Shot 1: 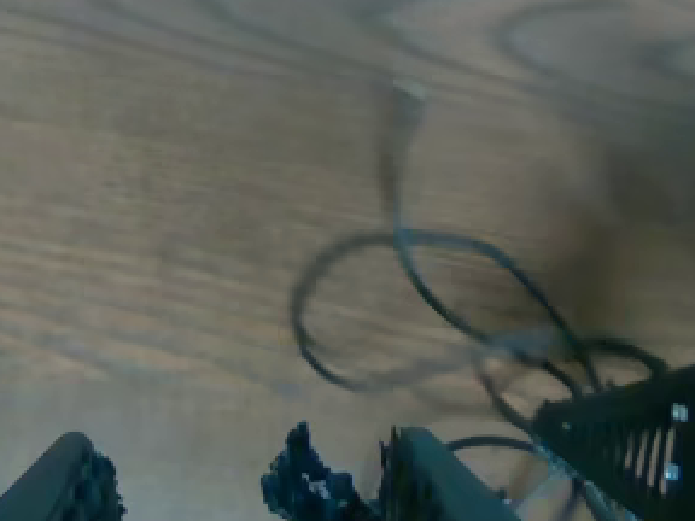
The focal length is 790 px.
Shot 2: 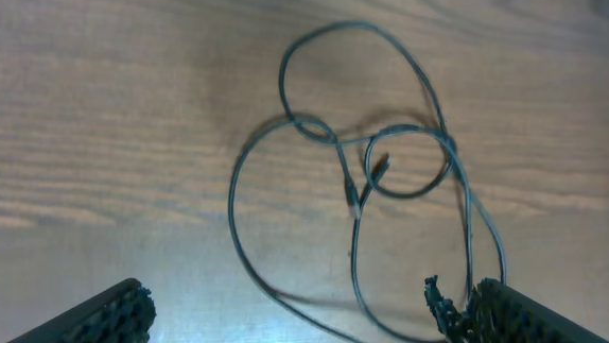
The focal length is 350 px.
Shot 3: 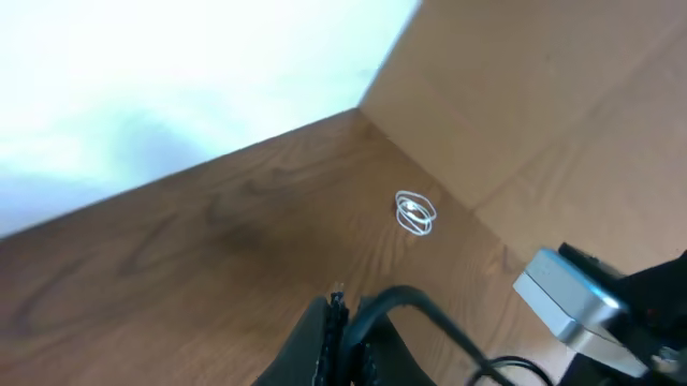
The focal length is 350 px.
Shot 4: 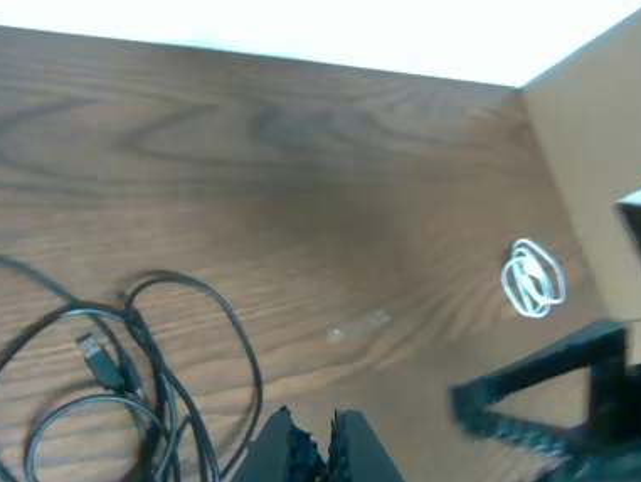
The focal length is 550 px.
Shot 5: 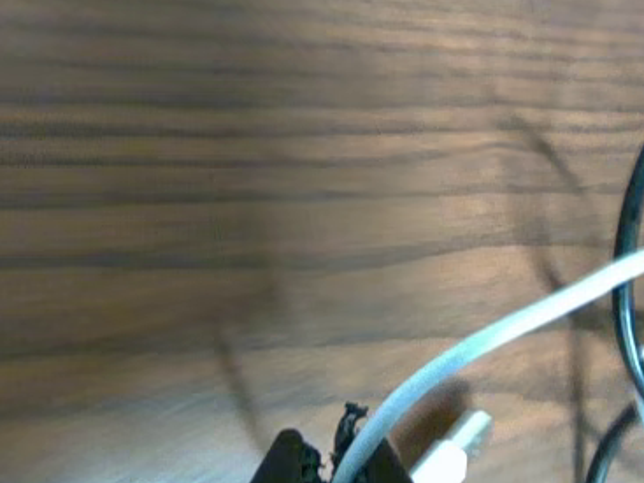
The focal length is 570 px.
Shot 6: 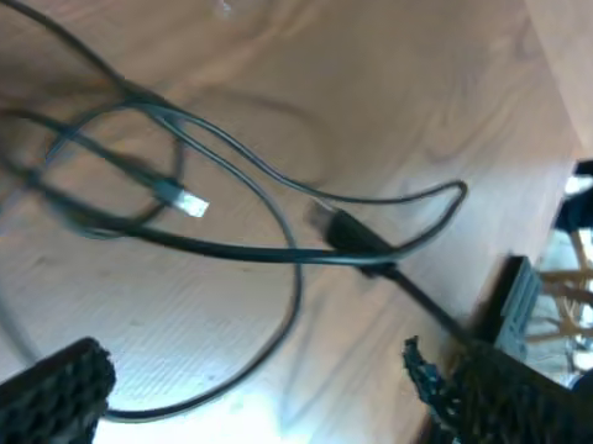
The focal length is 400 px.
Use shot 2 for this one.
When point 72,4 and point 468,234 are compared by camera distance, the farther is point 468,234.
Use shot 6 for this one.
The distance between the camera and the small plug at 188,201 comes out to 274 mm.
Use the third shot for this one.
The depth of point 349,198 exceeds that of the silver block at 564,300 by 586 mm.
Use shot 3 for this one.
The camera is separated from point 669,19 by 583 mm.
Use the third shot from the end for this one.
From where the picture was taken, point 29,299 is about 377 mm away.
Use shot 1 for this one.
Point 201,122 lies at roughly 461 mm from the camera.
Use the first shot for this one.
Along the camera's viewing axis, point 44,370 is 405 mm out.
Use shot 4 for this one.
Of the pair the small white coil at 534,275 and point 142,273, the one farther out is the small white coil at 534,275.
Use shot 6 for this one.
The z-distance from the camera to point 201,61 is 291 mm.
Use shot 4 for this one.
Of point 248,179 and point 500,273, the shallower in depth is point 248,179.
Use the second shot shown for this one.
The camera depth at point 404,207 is 349 mm.
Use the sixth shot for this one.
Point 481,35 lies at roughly 556 mm from the camera.
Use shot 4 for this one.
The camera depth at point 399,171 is 666 mm.
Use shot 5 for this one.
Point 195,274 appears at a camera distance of 123 mm.
